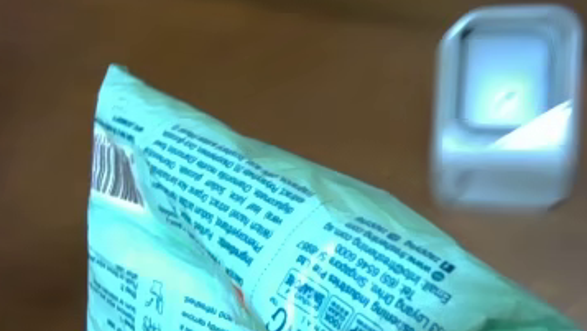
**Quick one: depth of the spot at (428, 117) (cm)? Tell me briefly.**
The depth of the spot at (428, 117) is 45.6 centimetres.

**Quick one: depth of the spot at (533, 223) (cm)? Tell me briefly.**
The depth of the spot at (533, 223) is 38.0 centimetres.

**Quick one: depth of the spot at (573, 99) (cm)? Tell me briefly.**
The depth of the spot at (573, 99) is 34.2 centimetres.

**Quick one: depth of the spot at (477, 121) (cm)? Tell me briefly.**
The depth of the spot at (477, 121) is 36.3 centimetres.

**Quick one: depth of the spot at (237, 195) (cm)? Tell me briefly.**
The depth of the spot at (237, 195) is 10.0 centimetres.

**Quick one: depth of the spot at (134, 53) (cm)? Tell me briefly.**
The depth of the spot at (134, 53) is 62.4 centimetres.

